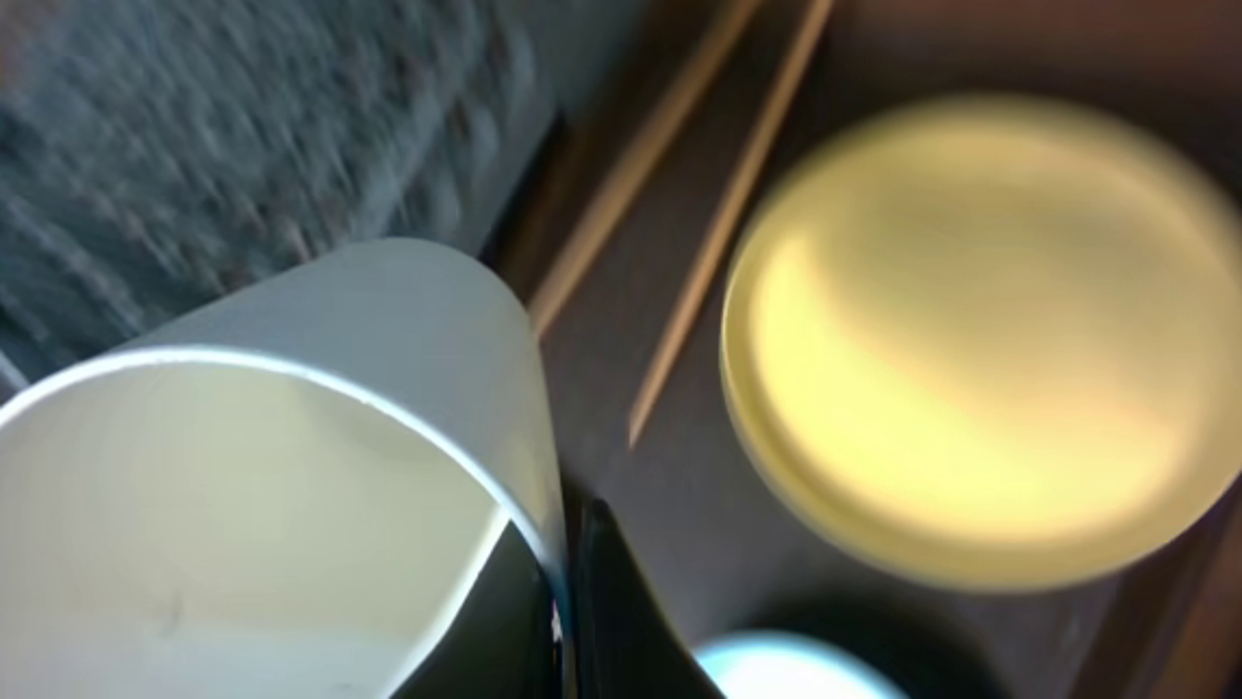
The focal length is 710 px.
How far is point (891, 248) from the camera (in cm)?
31.1
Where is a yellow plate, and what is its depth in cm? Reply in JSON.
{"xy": [986, 354], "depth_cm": 28.6}
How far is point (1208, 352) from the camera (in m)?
0.249
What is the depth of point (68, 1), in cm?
59.1
